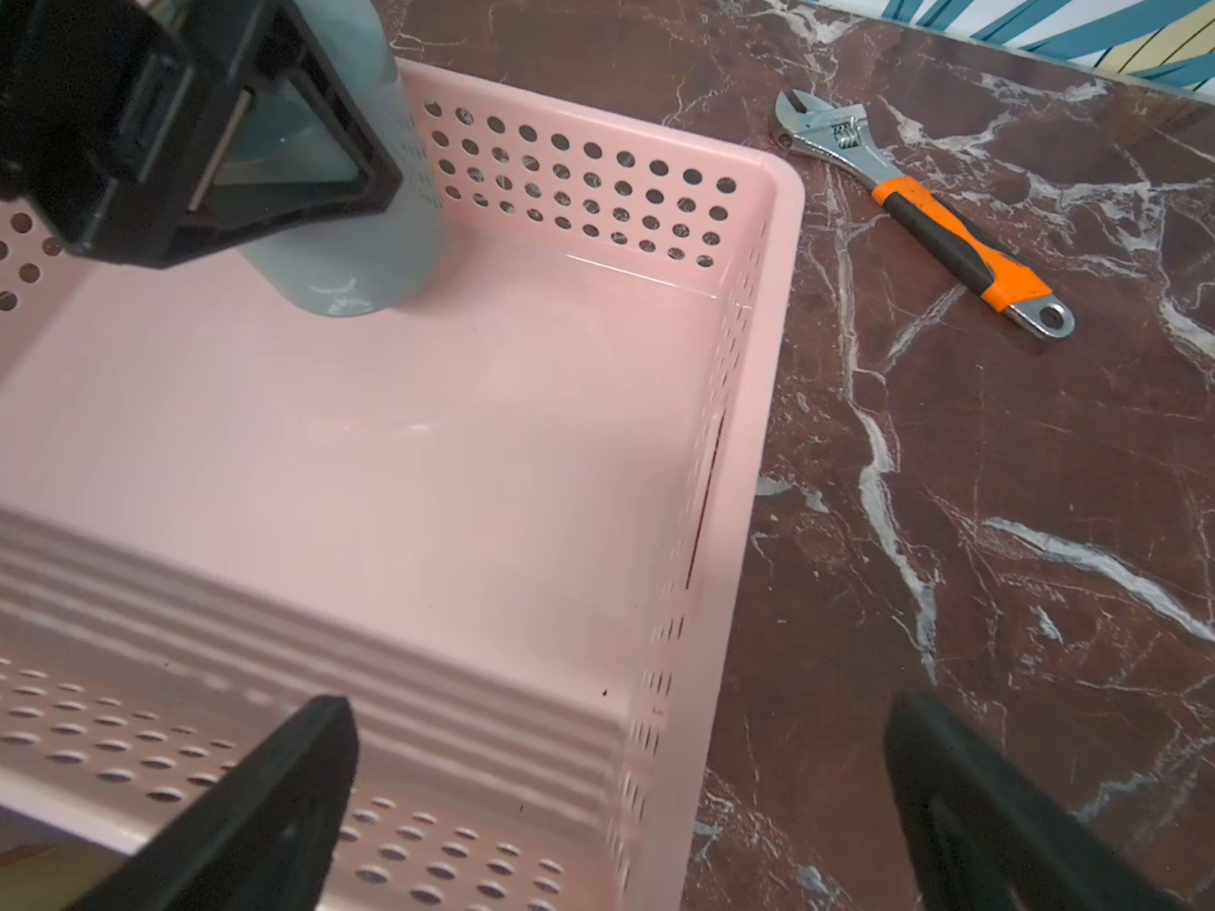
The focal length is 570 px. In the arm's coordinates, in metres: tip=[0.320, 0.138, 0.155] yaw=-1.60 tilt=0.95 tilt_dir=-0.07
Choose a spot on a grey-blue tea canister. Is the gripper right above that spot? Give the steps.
Grey-blue tea canister: at (349, 252)
Going straight down, the gripper lands at: (596, 719)
Offset right in the picture ≈ -0.099 m
Offset up in the picture ≈ 0.142 m
Picture right, in the arm's axes = (cos(yaw), sin(yaw)) = (cos(-1.60), sin(-1.60)) = (-0.029, -1.000)
Picture up, in the arm's axes = (-sin(yaw), cos(yaw)) = (1.000, -0.029)
Move = offset right × picture right + offset up × picture up = -0.099 × (-0.029, -1.000) + 0.142 × (1.000, -0.029) = (0.145, 0.095) m
New position = tip + move = (0.320, 0.138) + (0.145, 0.095) = (0.465, 0.233) m
Distance to move = √(0.145² + 0.095²) = 0.173 m
Lined up (within 0.02 m)? 0.173 ≥ 0.02, so no
